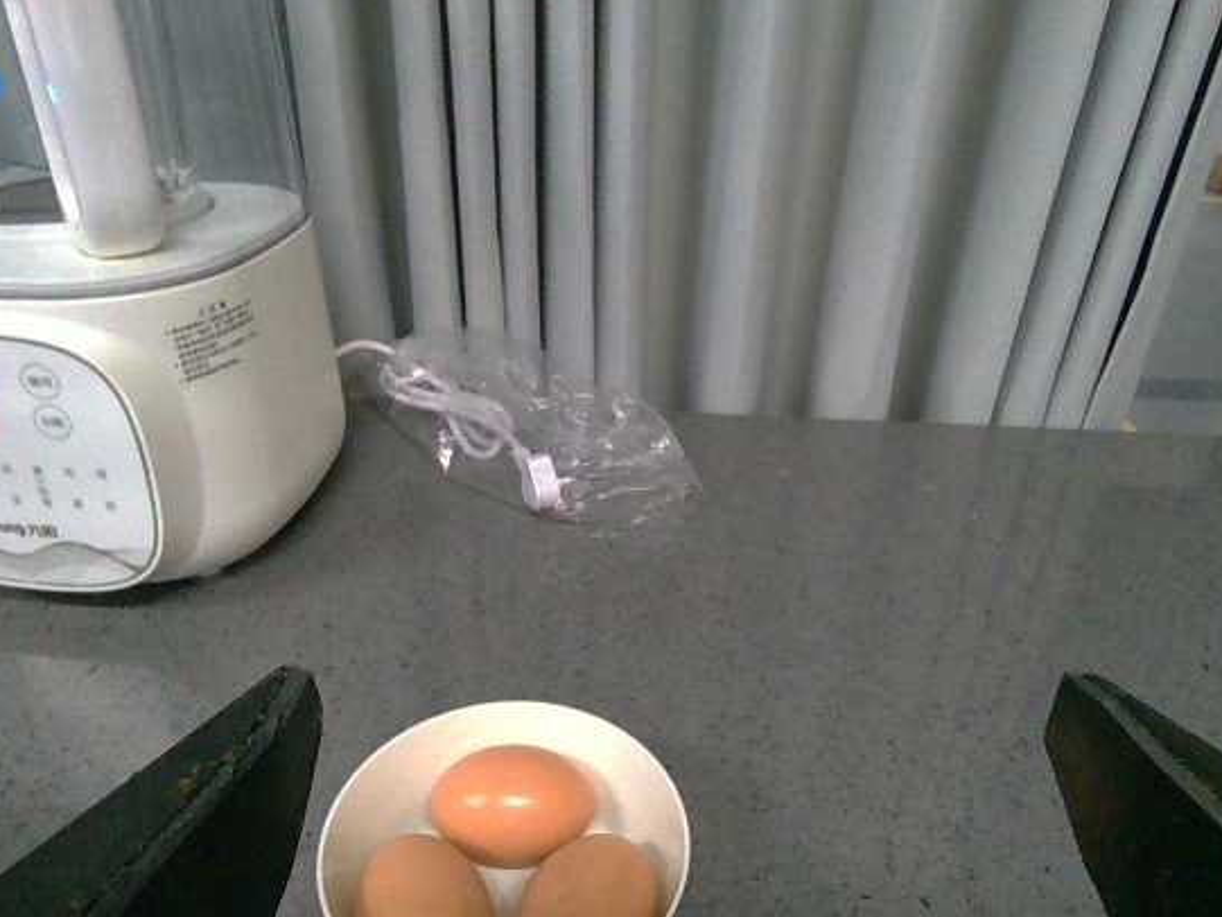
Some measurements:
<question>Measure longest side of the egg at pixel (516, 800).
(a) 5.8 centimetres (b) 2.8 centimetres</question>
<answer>(a)</answer>
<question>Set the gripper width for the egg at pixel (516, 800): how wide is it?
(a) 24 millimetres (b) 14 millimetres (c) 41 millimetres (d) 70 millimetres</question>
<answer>(c)</answer>
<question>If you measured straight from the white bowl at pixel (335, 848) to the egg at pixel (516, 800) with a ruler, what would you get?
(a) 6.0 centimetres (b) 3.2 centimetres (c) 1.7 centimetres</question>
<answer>(a)</answer>
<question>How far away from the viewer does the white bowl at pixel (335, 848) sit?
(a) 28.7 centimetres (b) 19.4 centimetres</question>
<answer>(a)</answer>
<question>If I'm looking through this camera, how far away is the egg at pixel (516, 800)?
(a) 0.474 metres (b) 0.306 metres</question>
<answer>(b)</answer>
